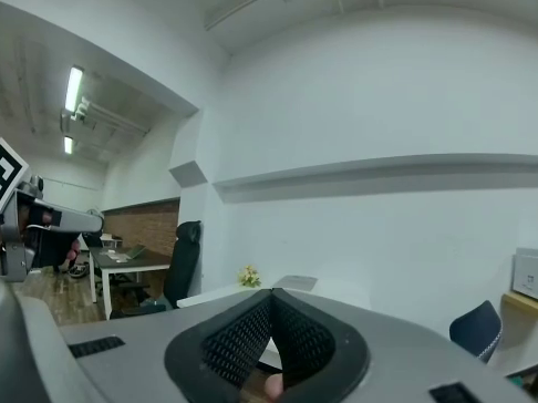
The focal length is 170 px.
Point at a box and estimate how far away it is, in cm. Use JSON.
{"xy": [297, 282], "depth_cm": 82.9}
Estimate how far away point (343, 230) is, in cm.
92.3
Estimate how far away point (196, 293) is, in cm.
115.6
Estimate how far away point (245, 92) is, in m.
1.275
